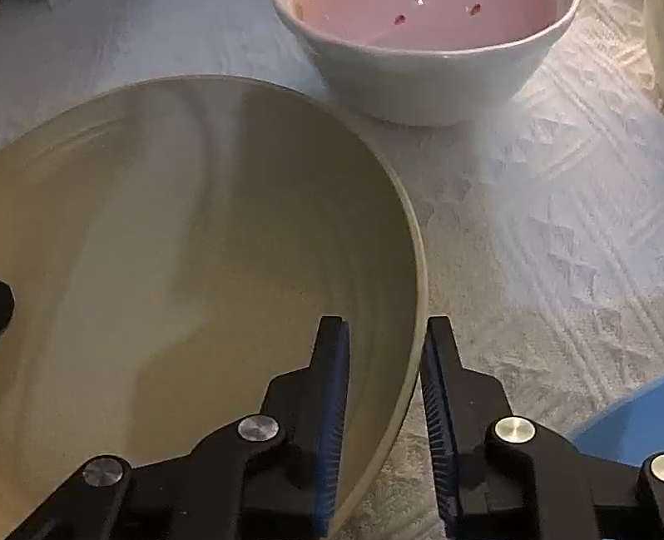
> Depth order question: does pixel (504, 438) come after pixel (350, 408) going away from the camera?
No.
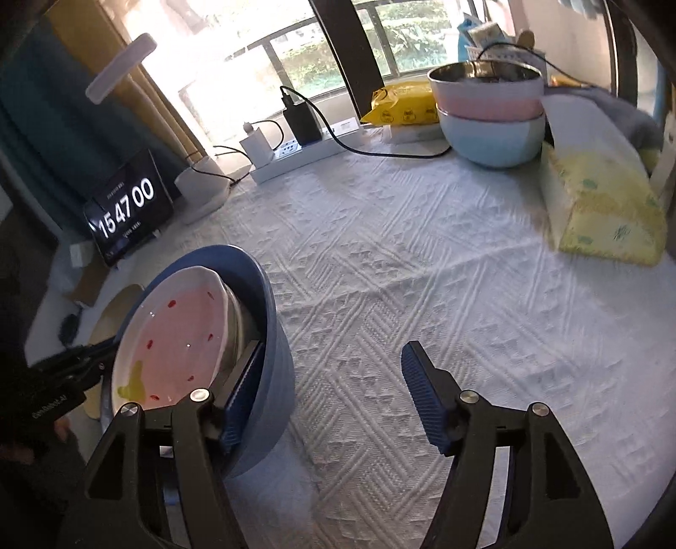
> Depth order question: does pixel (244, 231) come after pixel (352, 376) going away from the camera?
Yes.
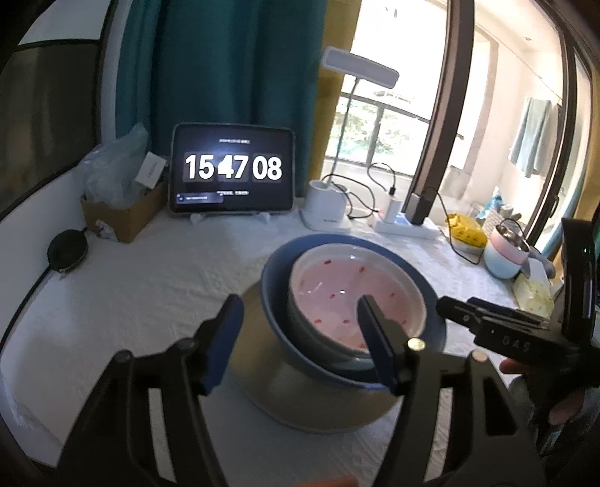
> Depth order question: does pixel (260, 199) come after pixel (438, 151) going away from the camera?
No.
